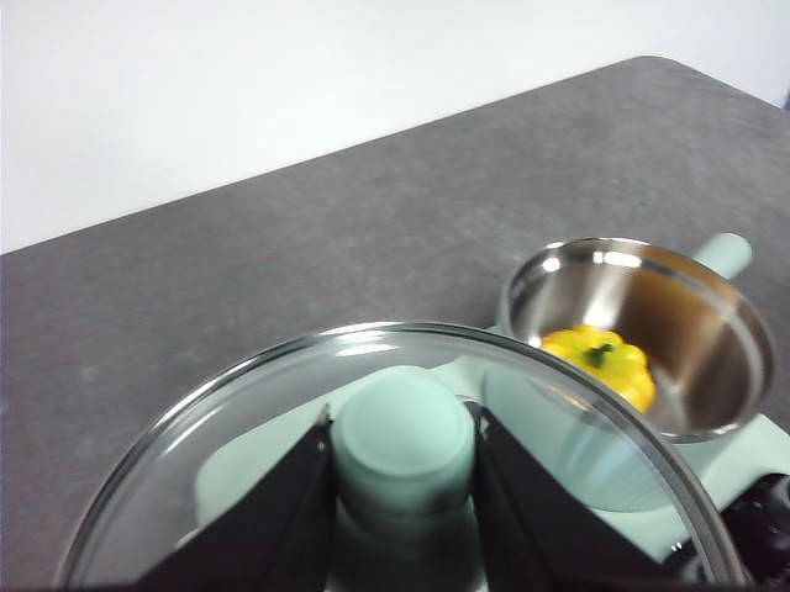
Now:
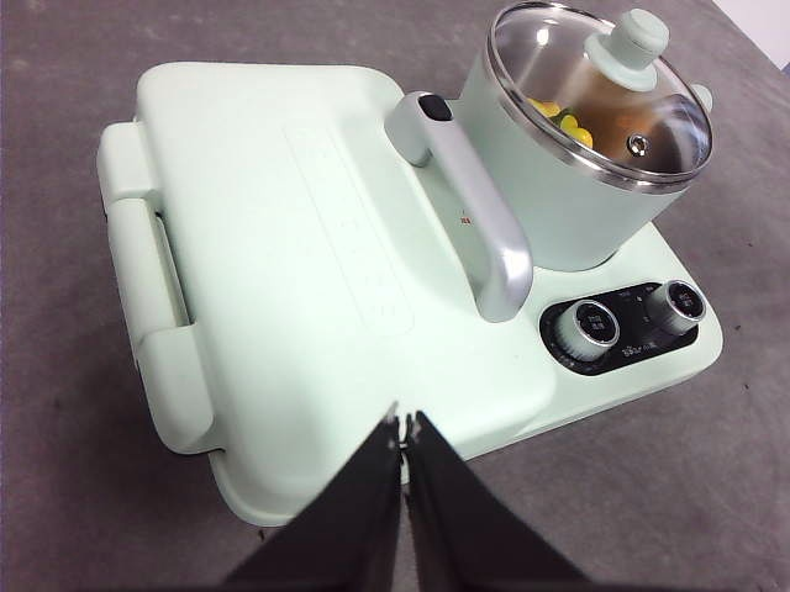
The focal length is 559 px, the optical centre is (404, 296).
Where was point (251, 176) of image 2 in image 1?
hidden
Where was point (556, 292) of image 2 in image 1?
[665, 537]
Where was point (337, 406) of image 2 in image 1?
out of view
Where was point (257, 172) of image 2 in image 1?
hidden
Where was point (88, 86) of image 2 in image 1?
hidden
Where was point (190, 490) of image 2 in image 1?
out of view
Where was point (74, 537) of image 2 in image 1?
out of view
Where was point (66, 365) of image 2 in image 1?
out of view
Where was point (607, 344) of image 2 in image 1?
out of view
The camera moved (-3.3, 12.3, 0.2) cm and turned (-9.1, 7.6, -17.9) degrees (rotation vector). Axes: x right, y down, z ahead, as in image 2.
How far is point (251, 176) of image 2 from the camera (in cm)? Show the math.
In image 1: hidden, so can't triangulate
Depth by eye ≈ 29.5 cm
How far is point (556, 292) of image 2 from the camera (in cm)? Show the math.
In image 1: (665, 537)
Lens distortion: small
With the camera's turn undone = (665, 537) rotated by (9.1, -7.6, 17.9) degrees = (504, 481)
Parallax in y = 481 - 292 = 189 px
Pixels from centre = 481 - 296 = 185 px
Depth = (focal length · move down - pixels from centre · move ahead) / parallax = (559 · 12.3 - 185 · 0.2) / 189 = (6875.7 - 37) / 189 = 6838.7 / 189 = 36.2 cm
